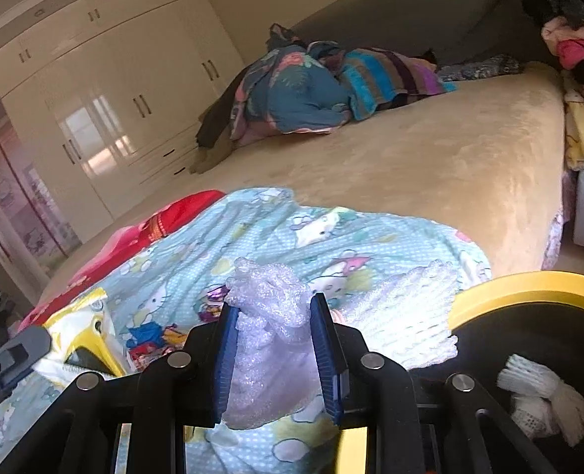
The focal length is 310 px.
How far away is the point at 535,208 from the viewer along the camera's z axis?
431 mm

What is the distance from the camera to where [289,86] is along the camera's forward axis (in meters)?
1.01

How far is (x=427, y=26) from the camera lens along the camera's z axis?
3.629ft

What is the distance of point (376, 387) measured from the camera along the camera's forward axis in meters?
0.07

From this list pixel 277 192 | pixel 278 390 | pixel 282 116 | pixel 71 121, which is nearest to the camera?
pixel 278 390

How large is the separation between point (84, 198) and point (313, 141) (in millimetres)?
2335

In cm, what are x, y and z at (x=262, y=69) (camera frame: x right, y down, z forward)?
(-12.7, -76.1, 124.1)

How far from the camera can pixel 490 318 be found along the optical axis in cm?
22.3

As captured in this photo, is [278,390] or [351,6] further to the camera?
[351,6]

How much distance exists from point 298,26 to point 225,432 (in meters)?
2.37

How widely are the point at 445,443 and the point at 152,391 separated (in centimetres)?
7.5

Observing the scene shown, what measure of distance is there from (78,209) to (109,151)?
60.9 cm

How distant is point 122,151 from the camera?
2445 mm

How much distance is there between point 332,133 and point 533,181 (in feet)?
2.52

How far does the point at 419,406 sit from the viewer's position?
67 millimetres

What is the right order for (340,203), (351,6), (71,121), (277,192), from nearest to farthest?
(340,203) < (277,192) < (351,6) < (71,121)

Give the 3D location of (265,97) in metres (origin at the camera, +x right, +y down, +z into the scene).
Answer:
(-0.108, -0.598, 1.209)

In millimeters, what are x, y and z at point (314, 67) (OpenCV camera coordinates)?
(93, -633, 1021)

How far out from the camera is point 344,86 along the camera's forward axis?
3.494 ft

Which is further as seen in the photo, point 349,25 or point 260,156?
point 349,25

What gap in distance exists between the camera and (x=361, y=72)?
3.315ft

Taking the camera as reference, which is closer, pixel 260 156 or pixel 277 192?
pixel 277 192

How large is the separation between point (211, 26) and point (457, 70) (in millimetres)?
2664
